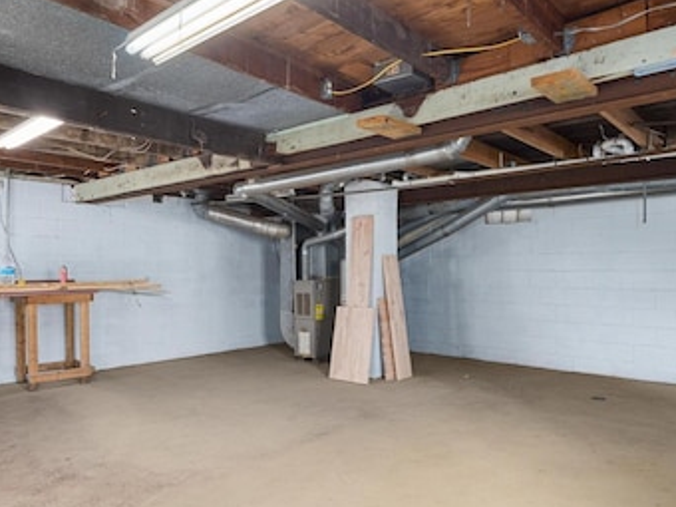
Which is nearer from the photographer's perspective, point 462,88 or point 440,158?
point 462,88

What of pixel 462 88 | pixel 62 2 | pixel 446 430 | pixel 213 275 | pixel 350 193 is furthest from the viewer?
pixel 213 275

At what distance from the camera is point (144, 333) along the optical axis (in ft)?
19.1

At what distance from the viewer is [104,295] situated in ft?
18.0

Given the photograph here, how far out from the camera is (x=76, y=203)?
5.36 m

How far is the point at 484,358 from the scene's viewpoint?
6.15m

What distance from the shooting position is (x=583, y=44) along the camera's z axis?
233 cm

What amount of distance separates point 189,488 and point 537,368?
4.37m

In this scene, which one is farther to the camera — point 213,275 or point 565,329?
point 213,275

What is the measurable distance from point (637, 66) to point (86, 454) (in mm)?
3456

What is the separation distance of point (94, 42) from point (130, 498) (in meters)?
2.14

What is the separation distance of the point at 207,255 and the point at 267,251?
1034 millimetres

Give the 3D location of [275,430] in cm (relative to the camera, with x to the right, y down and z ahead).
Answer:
(-45, 122, 336)

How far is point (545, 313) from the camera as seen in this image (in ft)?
18.8

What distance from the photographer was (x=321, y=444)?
3105mm

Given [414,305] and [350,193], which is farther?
[414,305]

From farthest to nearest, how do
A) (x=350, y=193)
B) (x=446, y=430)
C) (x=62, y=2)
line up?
(x=350, y=193)
(x=446, y=430)
(x=62, y=2)

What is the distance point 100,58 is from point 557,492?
306 centimetres

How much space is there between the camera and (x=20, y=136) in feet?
10.4

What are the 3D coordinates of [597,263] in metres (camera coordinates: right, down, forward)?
(2.66, 0.12, 5.43)

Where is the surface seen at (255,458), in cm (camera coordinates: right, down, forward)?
(-50, 120, 285)

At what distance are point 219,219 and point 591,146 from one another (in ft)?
13.9

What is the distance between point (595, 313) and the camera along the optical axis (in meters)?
5.43
